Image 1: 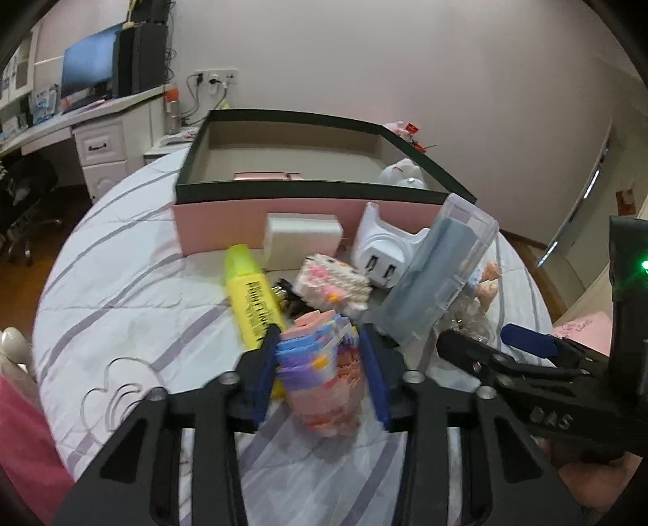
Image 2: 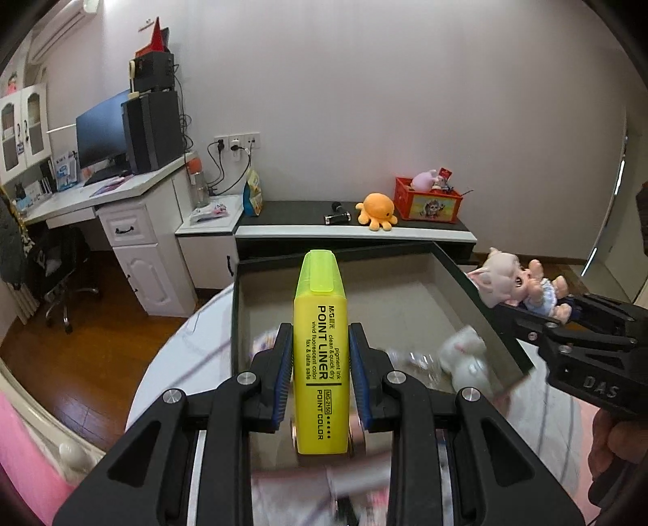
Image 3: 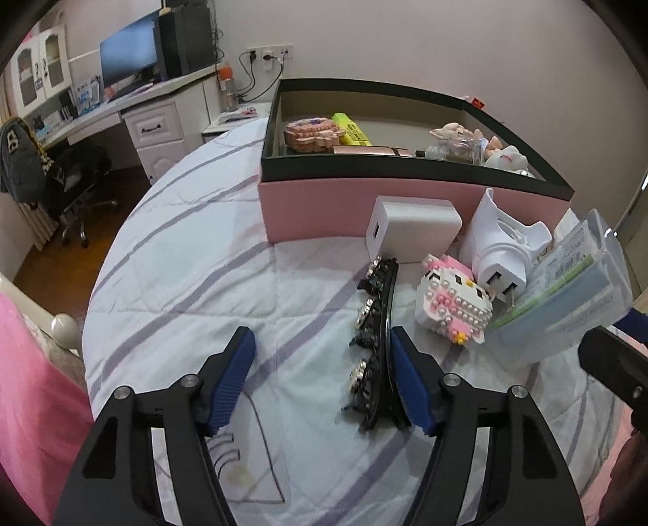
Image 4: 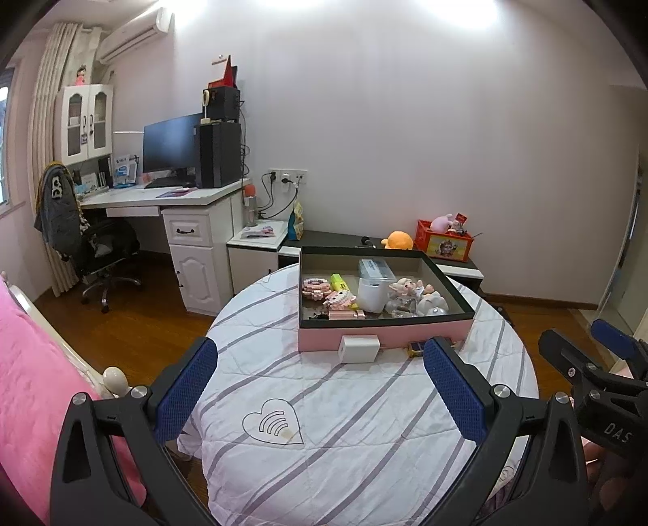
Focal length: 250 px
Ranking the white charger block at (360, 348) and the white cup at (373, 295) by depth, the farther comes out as the white cup.
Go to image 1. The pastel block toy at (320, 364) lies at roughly 92 mm from the camera.
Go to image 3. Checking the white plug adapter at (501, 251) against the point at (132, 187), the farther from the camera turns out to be the point at (132, 187).
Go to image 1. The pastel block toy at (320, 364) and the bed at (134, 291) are 132 mm apart.
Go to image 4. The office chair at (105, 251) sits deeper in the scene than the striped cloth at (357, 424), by 977 mm.
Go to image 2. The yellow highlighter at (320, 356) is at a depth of 100 mm.
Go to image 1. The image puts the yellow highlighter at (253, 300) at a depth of 139 mm.
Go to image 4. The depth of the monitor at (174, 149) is 1308 mm.
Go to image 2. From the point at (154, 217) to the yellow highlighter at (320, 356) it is 1029 mm.
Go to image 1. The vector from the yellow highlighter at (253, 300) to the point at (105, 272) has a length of 122 mm.
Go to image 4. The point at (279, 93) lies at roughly 1233 mm from the camera.
